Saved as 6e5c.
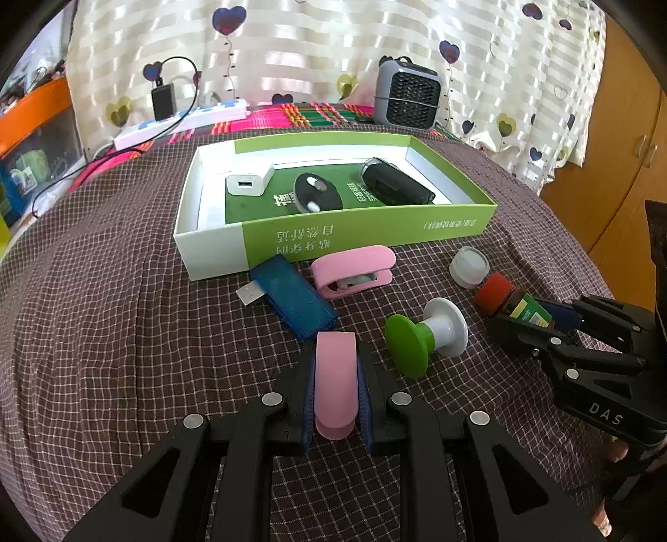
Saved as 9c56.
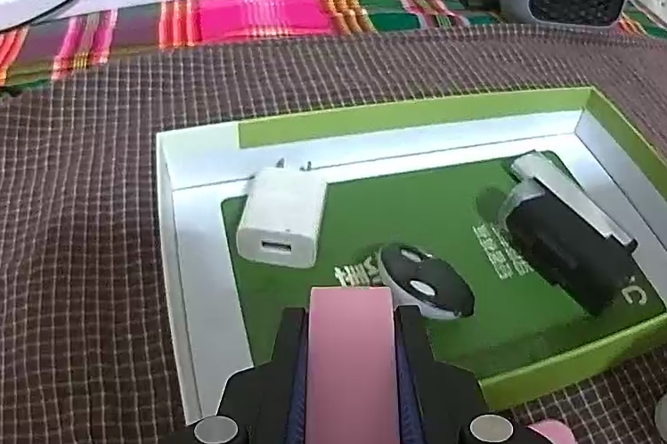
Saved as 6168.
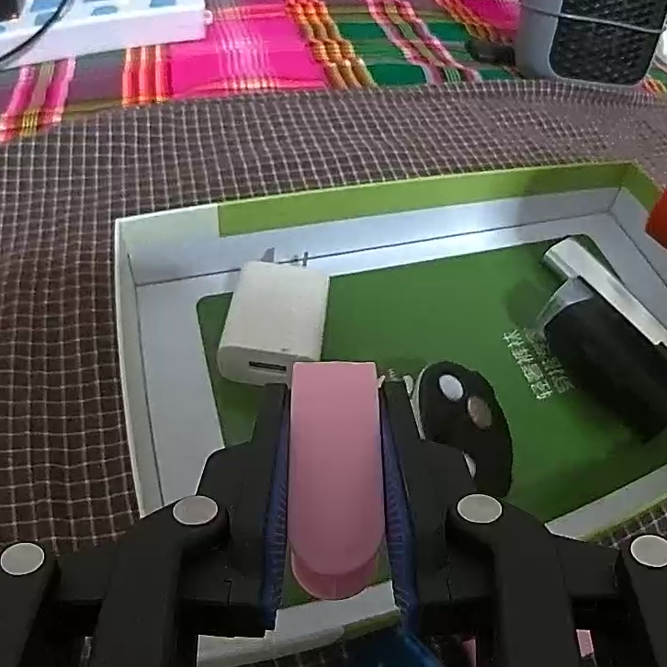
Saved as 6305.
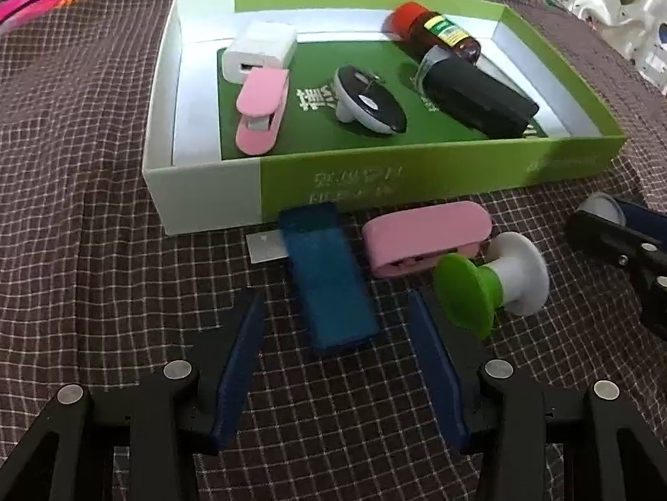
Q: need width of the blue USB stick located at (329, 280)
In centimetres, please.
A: 2.3cm
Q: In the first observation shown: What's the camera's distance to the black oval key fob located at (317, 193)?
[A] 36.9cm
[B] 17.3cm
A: [B]
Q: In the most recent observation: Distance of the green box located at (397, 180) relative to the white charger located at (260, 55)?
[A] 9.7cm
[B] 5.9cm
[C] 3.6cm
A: [A]
